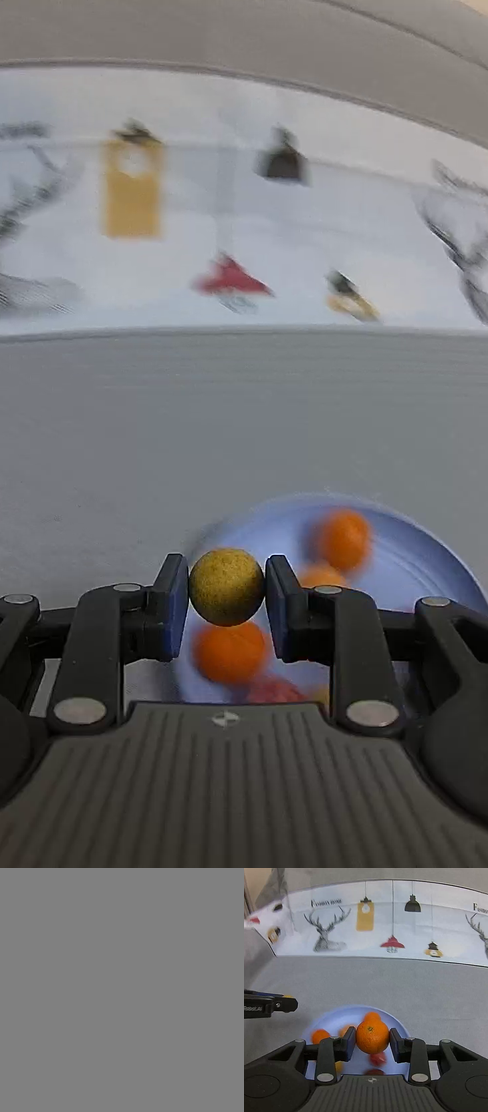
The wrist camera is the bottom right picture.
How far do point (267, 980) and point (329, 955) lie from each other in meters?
0.22

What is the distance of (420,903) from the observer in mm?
478

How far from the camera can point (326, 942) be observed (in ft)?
1.83

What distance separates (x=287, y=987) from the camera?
0.42m

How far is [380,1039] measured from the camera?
0.14 m

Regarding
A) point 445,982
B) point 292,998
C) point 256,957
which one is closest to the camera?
point 292,998

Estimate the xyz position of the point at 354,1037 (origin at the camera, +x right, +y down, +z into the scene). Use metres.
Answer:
(-0.010, 0.039, 0.130)

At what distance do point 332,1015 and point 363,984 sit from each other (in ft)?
0.41

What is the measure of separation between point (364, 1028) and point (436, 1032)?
0.670 feet

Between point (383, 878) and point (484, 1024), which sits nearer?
point (484, 1024)

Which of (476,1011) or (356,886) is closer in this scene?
(476,1011)

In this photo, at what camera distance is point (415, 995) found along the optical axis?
36.1cm

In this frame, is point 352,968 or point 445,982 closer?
point 445,982

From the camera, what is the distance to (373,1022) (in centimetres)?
14.8

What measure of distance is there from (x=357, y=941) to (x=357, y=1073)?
42.4 centimetres

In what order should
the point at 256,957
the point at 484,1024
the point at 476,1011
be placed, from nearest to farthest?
the point at 484,1024 < the point at 476,1011 < the point at 256,957

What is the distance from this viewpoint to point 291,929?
1.964ft

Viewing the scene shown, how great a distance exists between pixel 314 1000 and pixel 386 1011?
175mm

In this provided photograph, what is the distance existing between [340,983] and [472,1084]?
0.39 meters

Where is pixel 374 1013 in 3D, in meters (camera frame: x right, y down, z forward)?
(0.016, 0.045, 0.298)

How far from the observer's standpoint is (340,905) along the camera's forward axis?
54.2cm

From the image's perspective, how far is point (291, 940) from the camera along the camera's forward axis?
58.6 centimetres

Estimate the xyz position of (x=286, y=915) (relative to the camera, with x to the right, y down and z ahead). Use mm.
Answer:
(-339, -315, 568)
